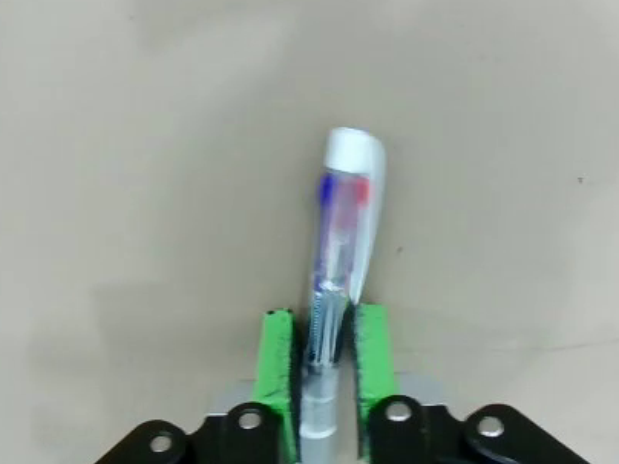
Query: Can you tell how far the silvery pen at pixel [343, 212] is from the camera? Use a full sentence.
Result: The silvery pen at pixel [343, 212] is at a depth of 0.130 m.
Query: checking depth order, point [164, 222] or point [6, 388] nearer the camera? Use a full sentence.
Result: Between point [164, 222] and point [6, 388], the one that comes first in depth is point [164, 222].
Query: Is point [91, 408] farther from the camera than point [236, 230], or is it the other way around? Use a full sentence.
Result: Between point [236, 230] and point [91, 408], the one that lies farther from the camera is point [91, 408].
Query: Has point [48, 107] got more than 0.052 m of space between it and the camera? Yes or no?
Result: Yes.
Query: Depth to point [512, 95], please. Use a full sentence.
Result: In camera coordinates, point [512, 95] has a depth of 0.125 m.
